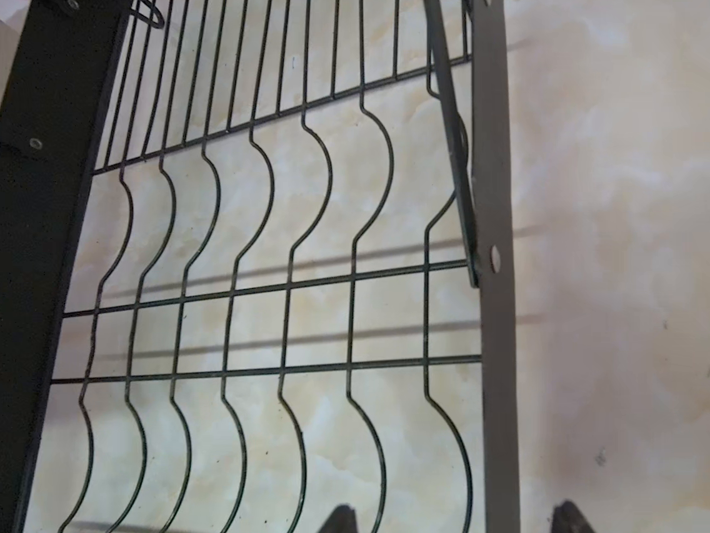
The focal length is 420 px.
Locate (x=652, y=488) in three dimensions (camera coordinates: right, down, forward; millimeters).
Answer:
(104, 74, 126)

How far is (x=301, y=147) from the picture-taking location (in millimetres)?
254

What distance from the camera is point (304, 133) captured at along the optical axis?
0.256 m

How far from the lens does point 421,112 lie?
21.9 centimetres

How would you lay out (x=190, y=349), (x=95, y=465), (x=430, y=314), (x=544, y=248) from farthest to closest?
(x=95, y=465) → (x=190, y=349) → (x=430, y=314) → (x=544, y=248)

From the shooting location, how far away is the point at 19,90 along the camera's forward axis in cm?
29.9

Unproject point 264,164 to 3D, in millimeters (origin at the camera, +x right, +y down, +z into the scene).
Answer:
(-49, -56, 269)

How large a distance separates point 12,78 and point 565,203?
31.8 centimetres

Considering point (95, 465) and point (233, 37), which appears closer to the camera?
point (95, 465)

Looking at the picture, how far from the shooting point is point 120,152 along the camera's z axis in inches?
14.11

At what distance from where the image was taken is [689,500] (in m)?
0.119

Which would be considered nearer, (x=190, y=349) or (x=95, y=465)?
(x=190, y=349)

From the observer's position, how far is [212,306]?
0.868 feet

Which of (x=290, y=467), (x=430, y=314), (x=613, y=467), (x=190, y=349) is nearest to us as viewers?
(x=613, y=467)

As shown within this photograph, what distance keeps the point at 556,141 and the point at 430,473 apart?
148 mm

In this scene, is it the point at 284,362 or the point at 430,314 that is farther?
the point at 284,362

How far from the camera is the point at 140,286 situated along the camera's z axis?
0.306 metres

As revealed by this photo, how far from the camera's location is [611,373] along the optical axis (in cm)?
14.2

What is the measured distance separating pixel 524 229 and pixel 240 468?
178 mm

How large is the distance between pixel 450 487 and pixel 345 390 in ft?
0.212

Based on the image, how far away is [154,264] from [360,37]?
0.185 m

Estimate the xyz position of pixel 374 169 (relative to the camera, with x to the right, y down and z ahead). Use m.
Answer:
(0.012, -0.047, 0.223)

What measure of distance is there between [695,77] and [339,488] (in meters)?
0.228
